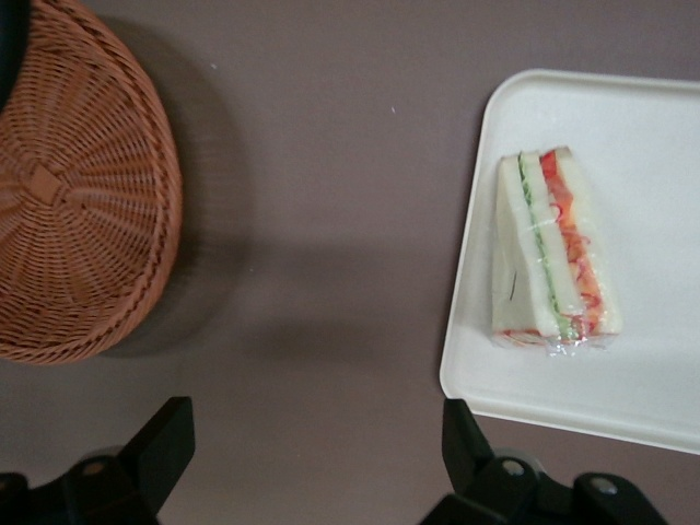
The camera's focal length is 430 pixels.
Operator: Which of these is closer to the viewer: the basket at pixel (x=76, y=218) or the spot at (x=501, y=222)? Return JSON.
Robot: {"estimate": "spot at (x=501, y=222)"}
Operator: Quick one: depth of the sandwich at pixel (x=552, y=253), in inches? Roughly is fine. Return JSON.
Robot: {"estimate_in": 10}
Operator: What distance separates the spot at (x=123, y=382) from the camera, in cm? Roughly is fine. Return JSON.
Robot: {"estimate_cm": 41}
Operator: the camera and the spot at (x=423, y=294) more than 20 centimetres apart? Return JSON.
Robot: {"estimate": true}
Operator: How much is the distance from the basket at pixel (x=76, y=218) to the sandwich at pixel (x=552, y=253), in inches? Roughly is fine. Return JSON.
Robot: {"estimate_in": 15}
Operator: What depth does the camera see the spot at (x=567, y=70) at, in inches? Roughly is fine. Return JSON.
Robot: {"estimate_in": 12}
